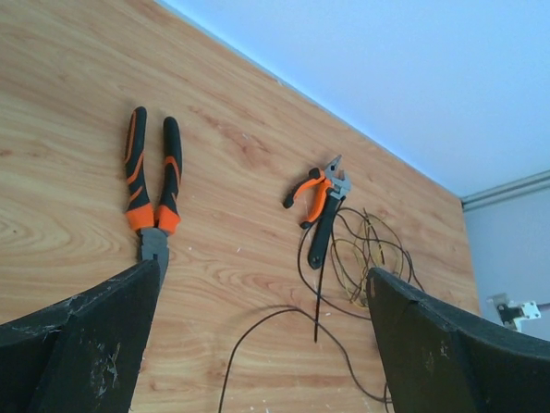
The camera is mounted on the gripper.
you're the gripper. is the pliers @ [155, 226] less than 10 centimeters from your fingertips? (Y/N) N.
